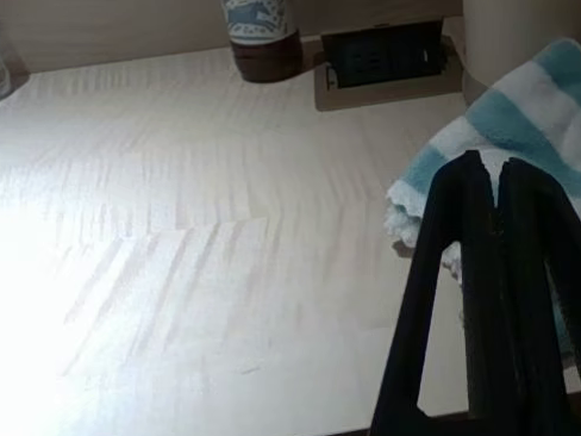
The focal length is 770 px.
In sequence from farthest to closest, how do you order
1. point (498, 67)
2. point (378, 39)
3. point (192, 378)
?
1. point (378, 39)
2. point (498, 67)
3. point (192, 378)

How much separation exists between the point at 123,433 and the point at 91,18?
1.707 ft

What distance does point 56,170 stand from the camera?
67.0 centimetres

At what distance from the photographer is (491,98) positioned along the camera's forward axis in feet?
1.542

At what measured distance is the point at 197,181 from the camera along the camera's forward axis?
61.4cm

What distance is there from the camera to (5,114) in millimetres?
779

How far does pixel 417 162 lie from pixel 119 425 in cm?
22.8

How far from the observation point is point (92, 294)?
0.521m

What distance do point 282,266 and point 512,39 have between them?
220 millimetres

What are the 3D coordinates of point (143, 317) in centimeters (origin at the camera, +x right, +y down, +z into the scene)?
(-8.7, 6.1, 49.2)

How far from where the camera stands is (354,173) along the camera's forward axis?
1.908 ft

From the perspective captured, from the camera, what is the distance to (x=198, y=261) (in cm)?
52.8

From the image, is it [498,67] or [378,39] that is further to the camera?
[378,39]

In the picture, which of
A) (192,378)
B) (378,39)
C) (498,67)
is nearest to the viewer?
(192,378)

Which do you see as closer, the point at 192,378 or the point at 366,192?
the point at 192,378

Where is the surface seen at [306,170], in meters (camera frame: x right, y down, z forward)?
(0.014, -0.036, 0.598)

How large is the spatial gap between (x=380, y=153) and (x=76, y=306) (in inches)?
9.54

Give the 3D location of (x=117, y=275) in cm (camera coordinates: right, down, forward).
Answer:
(-11.0, 3.8, 53.3)

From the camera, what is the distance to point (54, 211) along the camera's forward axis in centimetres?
61.6

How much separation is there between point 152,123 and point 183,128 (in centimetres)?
3.5

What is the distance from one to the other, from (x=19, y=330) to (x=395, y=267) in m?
0.232

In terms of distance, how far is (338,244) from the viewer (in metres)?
0.512
